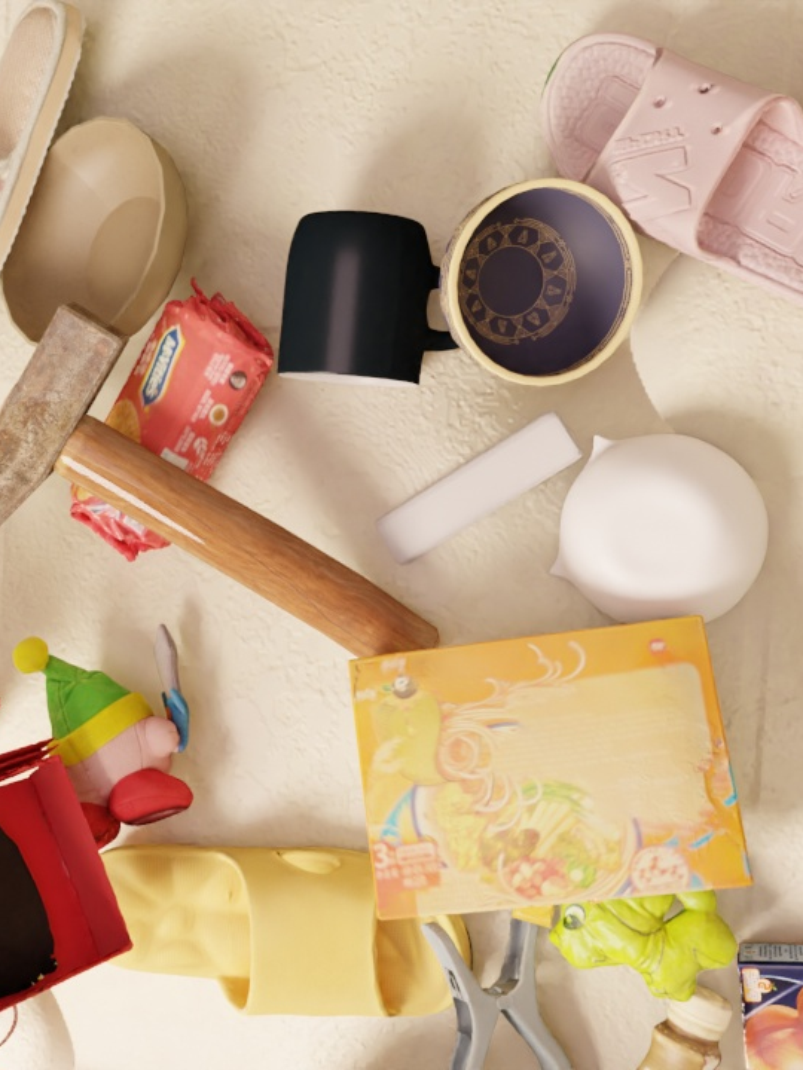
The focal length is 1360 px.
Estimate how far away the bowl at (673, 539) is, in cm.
76.6
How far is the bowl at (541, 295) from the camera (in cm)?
77.8
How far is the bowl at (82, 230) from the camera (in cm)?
87.4
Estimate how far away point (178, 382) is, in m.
0.824
